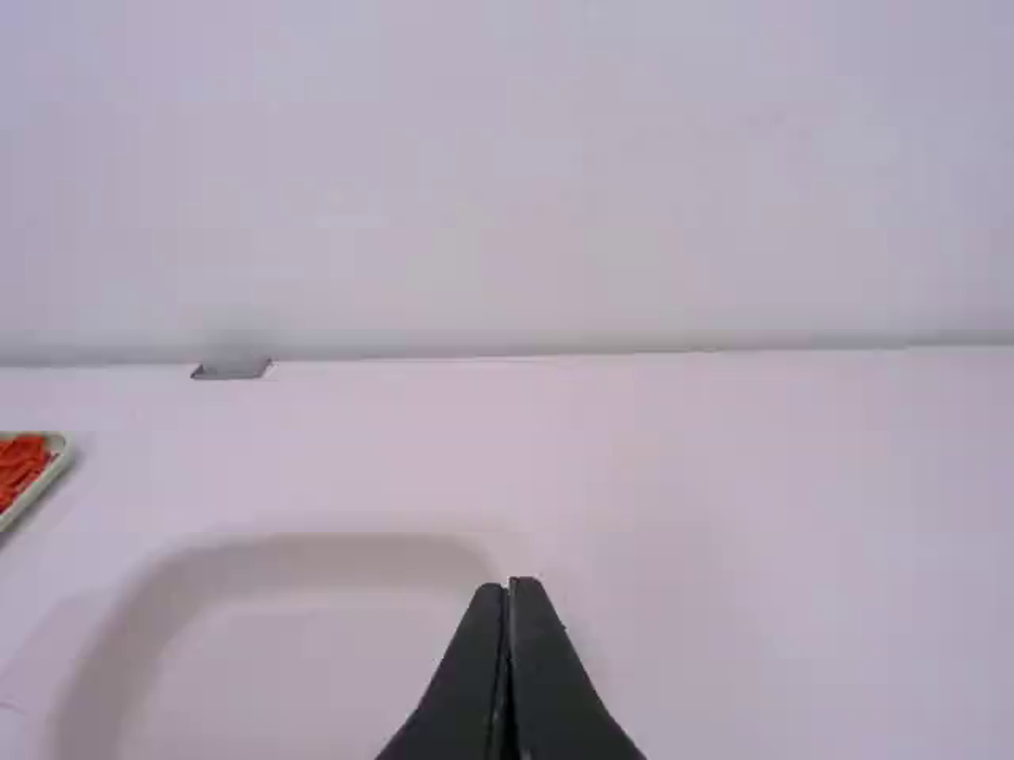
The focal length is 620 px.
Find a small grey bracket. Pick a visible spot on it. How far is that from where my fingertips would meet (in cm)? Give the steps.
Where the fingertips would meet: at (513, 615), depth ~ 9.5 cm
Small grey bracket: at (224, 368), depth ~ 57.3 cm
Ahead = object depth - fingertip depth = 57.3 - 9.5 = 47.8 cm
Right of the fingertips ~ -26.4 cm
Down from the fingertips ~ -5.3 cm
Straight-line distance = sqrt(ahead**2 + right**2 + down**2) = sqrt(47.8**2 + (-26.4)**2 + (-5.3)**2) = 54.9 cm
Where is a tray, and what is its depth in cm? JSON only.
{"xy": [57, 444], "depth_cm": 45.6}
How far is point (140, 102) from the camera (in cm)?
48.7
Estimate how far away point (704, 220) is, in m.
0.54
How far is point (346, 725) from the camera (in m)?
0.28
